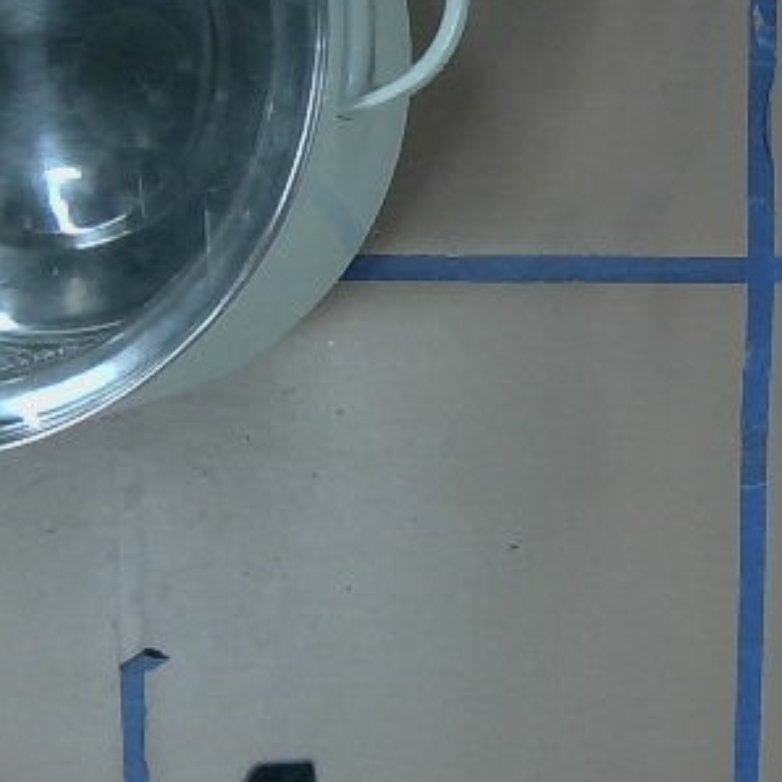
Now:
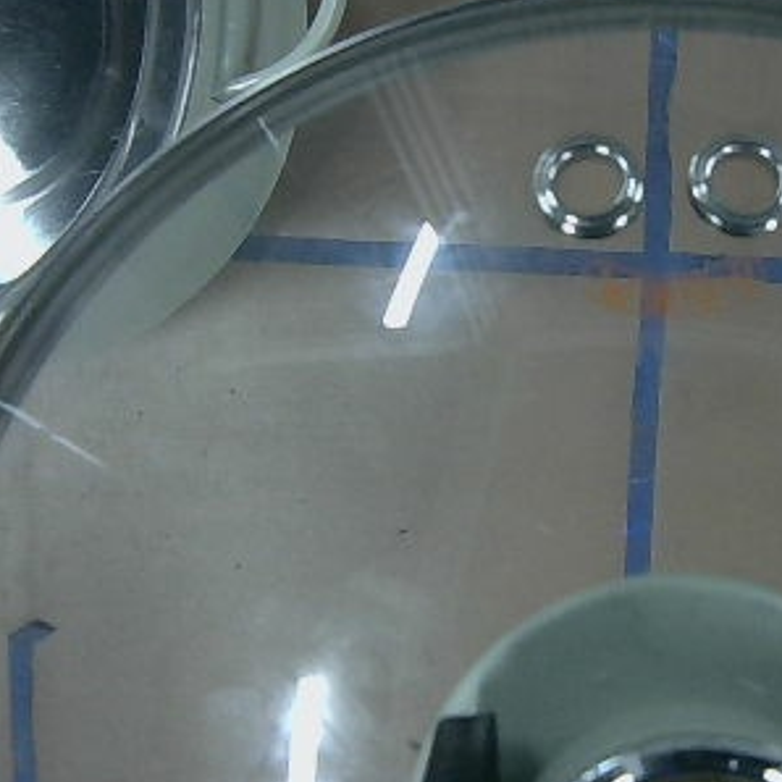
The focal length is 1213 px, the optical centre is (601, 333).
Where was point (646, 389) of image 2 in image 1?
[757, 394]
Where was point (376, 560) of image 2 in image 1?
[491, 576]
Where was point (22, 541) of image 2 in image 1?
[138, 570]
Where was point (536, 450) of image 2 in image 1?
[648, 459]
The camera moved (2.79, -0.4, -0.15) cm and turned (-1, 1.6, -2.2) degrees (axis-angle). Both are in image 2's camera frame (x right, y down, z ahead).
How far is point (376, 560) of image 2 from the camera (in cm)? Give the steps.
Match in image 1: (491, 576)
Lens distortion: small
Without the rotation = (491, 576) rotated by (1, -1.6, 2.2) degrees = (448, 550)
Disparity in x = 448 - 376 = 72 px
Pixels from centre = 448 - 601 = -153 px
Depth = (focal length × move right - pixels from centre × move ahead) / disparity = (1213 × 2.79 - (-153) × (-0.15)) / 72 = (3384.27 - 22.95) / 72 = 3361.32 / 72 = 46.7 cm
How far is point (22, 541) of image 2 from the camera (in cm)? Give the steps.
Match in image 1: (138, 570)
Lens distortion: small
Without the rotation = (138, 570) rotated by (1, -1.6, 2.2) degrees = (92, 532)
Disparity in x = 92 - 22 = 70 px
Pixels from centre = 92 - 601 = -509 px
Depth = (focal length × move right - pixels from centre × move ahead) / disparity = (1213 × 2.79 - (-509) × (-0.15)) / 70 = (3384.27 - 76.35) / 70 = 3307.92 / 70 = 47.3 cm
